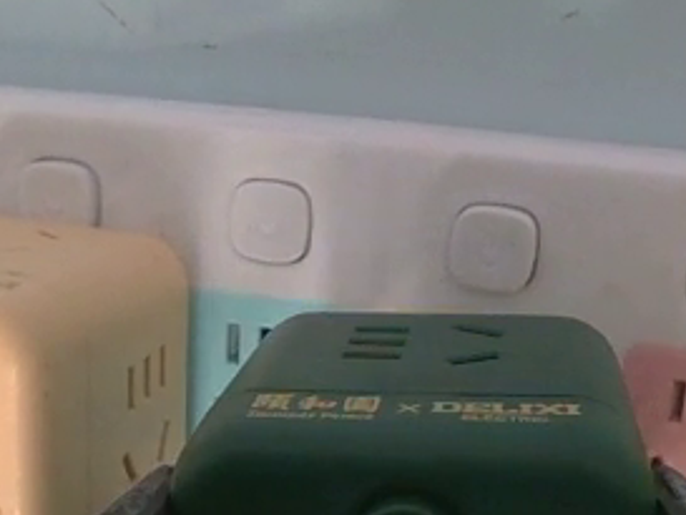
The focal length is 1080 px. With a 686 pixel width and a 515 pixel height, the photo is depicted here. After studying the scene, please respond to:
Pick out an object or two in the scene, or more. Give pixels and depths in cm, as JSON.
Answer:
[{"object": "white power strip", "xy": [604, 247], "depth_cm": 18.7}]

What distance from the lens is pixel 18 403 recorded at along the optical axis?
15.4 centimetres

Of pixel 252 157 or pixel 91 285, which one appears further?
pixel 252 157

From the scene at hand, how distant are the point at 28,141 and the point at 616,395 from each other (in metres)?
0.129

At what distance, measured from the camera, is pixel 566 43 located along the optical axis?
212 mm

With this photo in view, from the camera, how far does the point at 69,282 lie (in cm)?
16.9

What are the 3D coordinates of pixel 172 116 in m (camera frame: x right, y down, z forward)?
(-0.031, -0.025, 0.205)

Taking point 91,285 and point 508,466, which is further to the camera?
point 91,285

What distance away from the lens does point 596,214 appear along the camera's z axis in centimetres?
18.7

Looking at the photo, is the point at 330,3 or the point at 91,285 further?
the point at 330,3

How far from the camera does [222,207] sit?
20.4 centimetres

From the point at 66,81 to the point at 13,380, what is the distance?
103 mm

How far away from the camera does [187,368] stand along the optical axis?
0.677ft

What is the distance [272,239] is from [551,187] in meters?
0.052

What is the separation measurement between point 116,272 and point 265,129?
1.57 inches

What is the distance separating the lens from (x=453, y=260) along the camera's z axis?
19.5cm

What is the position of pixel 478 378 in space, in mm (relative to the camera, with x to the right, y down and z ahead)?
(17, 15, 135)

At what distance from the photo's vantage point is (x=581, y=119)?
8.41 inches
